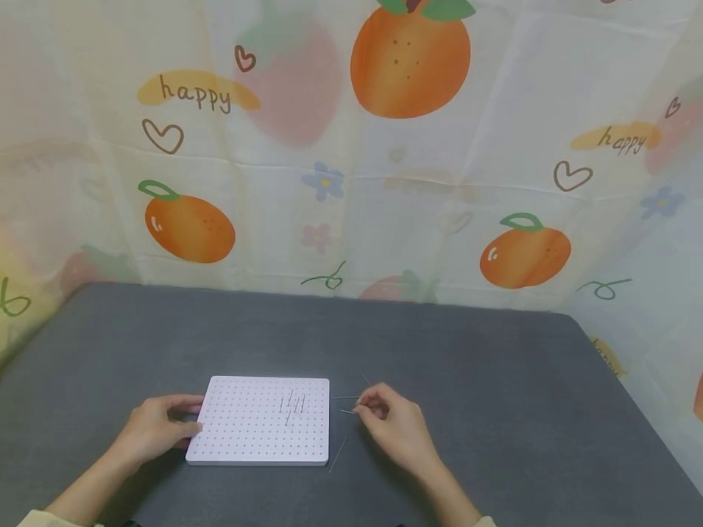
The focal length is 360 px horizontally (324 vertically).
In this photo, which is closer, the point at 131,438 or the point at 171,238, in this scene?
the point at 131,438

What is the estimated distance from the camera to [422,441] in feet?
1.34

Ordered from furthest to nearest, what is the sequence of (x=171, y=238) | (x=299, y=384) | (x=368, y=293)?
(x=368, y=293) → (x=171, y=238) → (x=299, y=384)

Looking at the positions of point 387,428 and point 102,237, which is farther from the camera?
point 102,237

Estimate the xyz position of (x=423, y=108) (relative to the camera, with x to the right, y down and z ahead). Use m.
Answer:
(0.099, -0.237, 0.490)

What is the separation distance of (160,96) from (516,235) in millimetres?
604

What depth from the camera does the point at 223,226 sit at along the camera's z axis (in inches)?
24.05

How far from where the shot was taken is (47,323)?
62.0 centimetres

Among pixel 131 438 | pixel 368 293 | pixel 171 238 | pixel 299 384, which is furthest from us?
pixel 368 293

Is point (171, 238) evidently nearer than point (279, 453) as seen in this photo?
No

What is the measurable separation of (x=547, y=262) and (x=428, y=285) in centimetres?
22.3

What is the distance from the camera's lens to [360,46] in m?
0.43

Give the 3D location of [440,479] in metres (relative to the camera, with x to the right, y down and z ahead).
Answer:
(0.094, 0.254, 0.378)

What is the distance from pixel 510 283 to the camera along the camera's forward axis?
28.08 inches

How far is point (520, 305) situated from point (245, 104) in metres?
0.65

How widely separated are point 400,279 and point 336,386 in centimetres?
26.0

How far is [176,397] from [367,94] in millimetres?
509

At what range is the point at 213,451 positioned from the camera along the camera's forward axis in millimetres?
455

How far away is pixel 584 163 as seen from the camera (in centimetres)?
54.5

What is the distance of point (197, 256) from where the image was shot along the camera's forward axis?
66.3cm

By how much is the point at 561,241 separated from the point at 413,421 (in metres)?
0.44

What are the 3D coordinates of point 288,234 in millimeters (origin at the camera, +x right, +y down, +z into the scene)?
(-111, -58, 628)

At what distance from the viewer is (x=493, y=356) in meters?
0.65
